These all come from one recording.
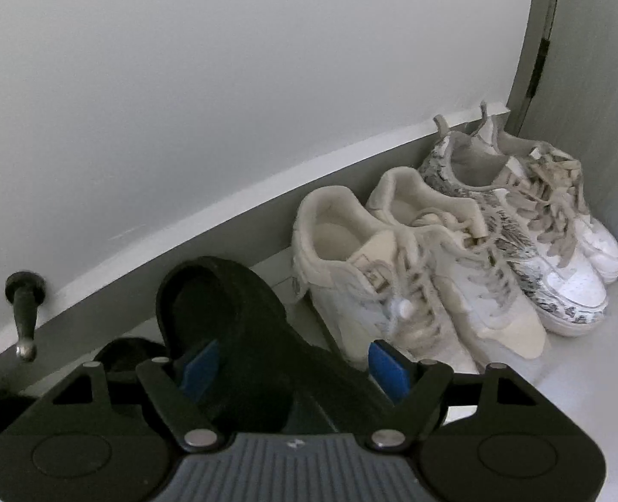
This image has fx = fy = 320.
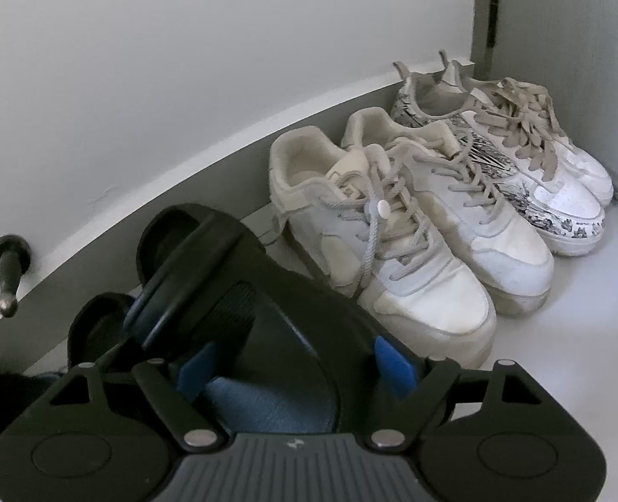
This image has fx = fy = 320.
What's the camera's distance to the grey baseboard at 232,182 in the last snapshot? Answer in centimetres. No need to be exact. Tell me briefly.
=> 30 cm from the camera.
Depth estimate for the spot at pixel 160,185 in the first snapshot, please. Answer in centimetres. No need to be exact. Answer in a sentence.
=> I'd estimate 22 cm.
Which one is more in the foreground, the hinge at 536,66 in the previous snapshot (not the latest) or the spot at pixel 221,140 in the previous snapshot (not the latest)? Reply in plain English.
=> Closer: the spot at pixel 221,140 in the previous snapshot (not the latest)
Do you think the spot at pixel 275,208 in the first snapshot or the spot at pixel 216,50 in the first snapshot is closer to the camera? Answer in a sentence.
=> The spot at pixel 216,50 in the first snapshot is closer.
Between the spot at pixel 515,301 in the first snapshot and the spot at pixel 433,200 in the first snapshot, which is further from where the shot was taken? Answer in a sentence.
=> The spot at pixel 433,200 in the first snapshot is further away.
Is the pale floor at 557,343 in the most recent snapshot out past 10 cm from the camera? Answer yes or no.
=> yes
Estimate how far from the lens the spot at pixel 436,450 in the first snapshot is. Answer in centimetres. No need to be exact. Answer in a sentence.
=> I'd estimate 5 cm.
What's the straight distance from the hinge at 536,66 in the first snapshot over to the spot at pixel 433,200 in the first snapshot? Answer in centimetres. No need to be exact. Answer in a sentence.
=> It comes to 34 cm.
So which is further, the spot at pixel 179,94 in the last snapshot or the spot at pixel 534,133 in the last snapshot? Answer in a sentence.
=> The farther one is the spot at pixel 534,133 in the last snapshot.
